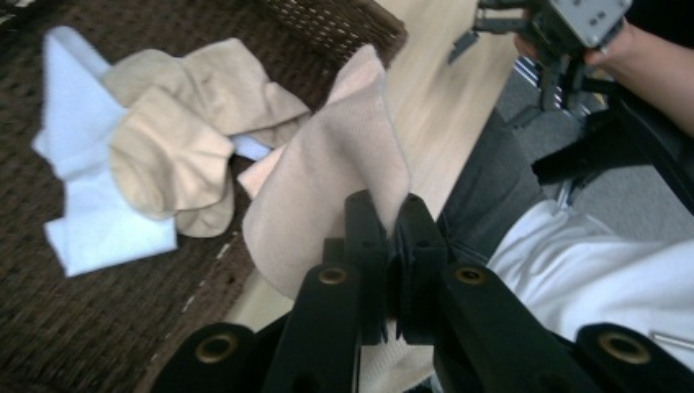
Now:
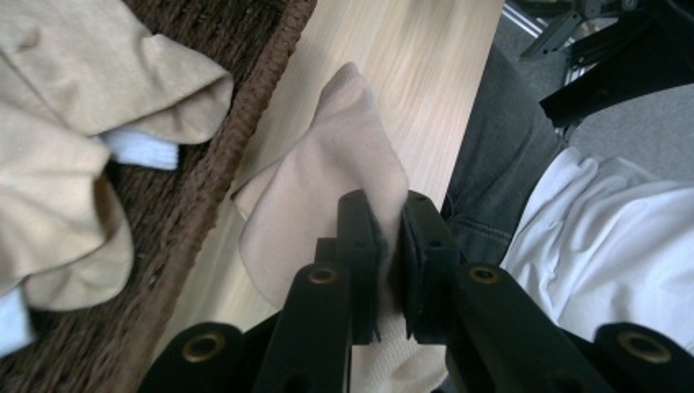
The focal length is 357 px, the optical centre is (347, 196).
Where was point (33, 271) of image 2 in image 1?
[182, 208]
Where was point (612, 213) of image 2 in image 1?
[563, 251]
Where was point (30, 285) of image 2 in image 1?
[179, 217]
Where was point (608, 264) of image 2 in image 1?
[555, 288]
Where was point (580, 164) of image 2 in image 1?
[553, 214]
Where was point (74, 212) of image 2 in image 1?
[214, 177]
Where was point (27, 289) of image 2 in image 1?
[177, 218]
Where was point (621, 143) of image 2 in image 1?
[624, 212]
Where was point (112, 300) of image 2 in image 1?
[216, 237]
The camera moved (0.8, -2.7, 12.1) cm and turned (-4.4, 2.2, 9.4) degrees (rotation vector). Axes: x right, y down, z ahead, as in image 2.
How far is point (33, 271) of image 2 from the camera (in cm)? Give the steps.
Match in image 1: (182, 208)
Lens distortion: small
With the camera's turn undone = (182, 208) rotated by (4.4, -2.2, -9.4) degrees = (168, 209)
Disparity in x = 168 - 33 = 135 px
Pixels from centre = 168 - 347 = -179 px
Depth = (focal length × move right - pixels from centre × move ahead) / disparity = (357 × 0.8 - (-179) × 12.1) / 135 = (285.6 - (-2165.9)) / 135 = 2451.5 / 135 = 18.2 cm
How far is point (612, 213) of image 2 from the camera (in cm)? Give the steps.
Match in image 1: (563, 251)
Lens distortion: small
With the camera's turn undone = (563, 251) rotated by (4.4, -2.2, -9.4) degrees = (547, 189)
Disparity in x = 547 - 612 = -65 px
Pixels from centre = 547 - 347 = 200 px
Depth = (focal length × move right - pixels from centre × move ahead) / disparity = (357 × 0.8 - 200 × 12.1) / (-65) = (285.6 - 2420) / (-65) = -2134.4 / (-65) = 32.8 cm
